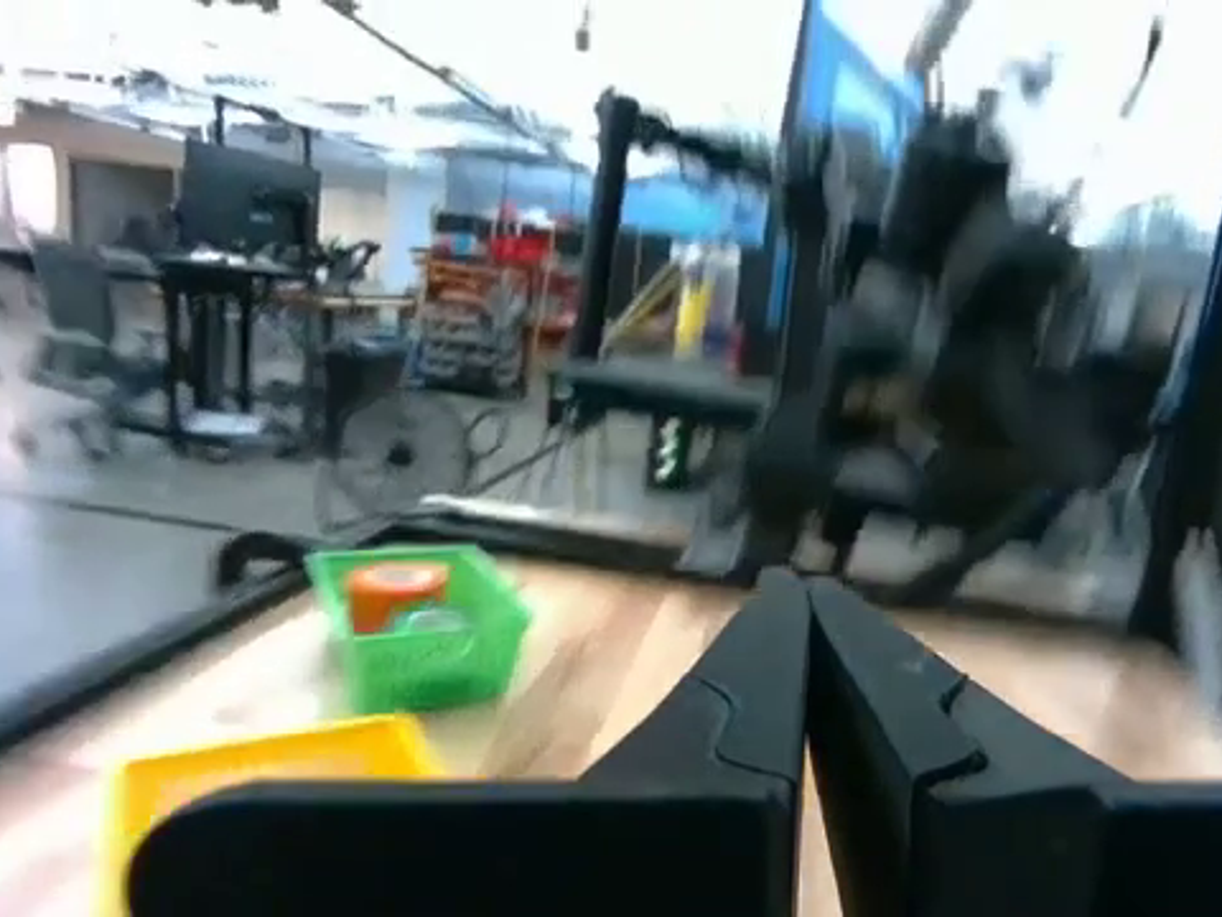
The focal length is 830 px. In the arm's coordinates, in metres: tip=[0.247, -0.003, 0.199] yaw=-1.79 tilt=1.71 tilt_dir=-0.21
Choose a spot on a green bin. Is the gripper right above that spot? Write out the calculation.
Green bin: pixel (423, 671)
Going straight down, the gripper lands: below the image
Gap right in the image ≈ -0.159 m
Gap up in the image ≈ 0.323 m
Image right, in the arm's axes = (cos(yaw), sin(yaw)) = (cos(-1.79), sin(-1.79)) = (-0.217, -0.976)
Image up, in the arm's axes = (-sin(yaw), cos(yaw)) = (0.976, -0.217)
Move = gap right · image right + gap up · image up = -0.159 · (-0.217, -0.976) + 0.323 · (0.976, -0.217) = (0.350, 0.085) m
Target = tip + move = (0.247, -0.003) + (0.350, 0.085) = (0.597, 0.082) m
Length of the move = √(0.350² + 0.085²) = 0.360 m
Lined up (within 0.02 m)? 0.360 ≥ 0.02, so no
